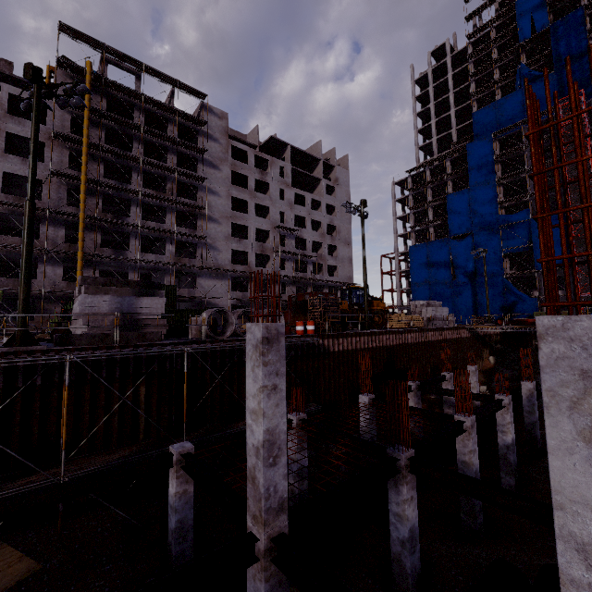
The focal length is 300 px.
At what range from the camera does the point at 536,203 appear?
8.88 ft

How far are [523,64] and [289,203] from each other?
151 ft

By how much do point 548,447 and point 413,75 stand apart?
8701 cm

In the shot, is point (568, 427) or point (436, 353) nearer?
point (568, 427)

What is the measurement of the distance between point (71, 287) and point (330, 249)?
43046mm

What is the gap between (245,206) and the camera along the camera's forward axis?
49188 mm

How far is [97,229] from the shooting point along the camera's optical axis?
32.7 meters

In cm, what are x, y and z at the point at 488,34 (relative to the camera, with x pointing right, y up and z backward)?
(3728, 5051, -5722)

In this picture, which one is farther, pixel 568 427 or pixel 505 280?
pixel 505 280

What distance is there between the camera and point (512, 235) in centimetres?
4741

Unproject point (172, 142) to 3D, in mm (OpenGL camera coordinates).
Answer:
(-15983, 19815, -38312)

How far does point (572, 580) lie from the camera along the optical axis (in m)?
2.38

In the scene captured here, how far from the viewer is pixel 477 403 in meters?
25.2

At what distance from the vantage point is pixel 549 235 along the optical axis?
2.87m

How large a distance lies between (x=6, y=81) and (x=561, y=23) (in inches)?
3061

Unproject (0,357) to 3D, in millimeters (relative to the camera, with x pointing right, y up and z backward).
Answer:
(-9516, -1981, -9531)

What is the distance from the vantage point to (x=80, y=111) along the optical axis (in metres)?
32.5

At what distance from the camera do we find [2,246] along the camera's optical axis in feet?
89.2

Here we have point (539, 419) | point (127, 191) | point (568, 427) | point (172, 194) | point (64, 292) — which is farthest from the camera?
point (172, 194)

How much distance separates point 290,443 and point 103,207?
39.9m

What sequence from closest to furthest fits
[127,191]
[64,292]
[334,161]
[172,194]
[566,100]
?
[64,292], [127,191], [172,194], [566,100], [334,161]

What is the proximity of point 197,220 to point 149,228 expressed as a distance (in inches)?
266
